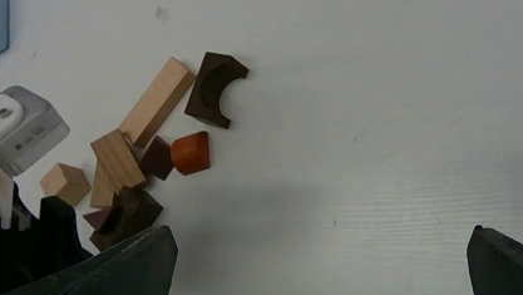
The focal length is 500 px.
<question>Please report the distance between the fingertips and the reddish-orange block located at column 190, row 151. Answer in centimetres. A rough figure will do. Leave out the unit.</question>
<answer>31</answer>
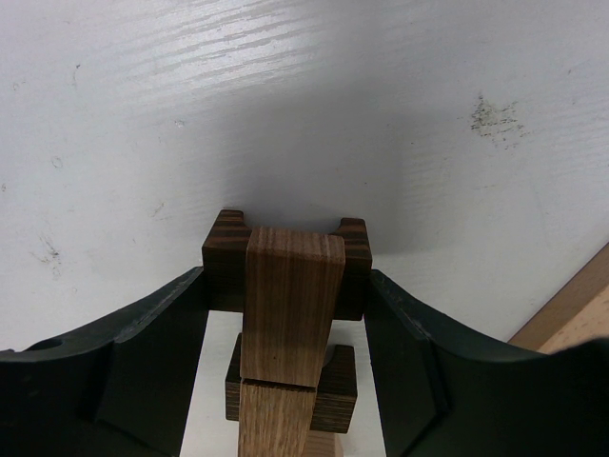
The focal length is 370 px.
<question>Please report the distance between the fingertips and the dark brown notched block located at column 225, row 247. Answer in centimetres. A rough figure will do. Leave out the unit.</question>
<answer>3</answer>
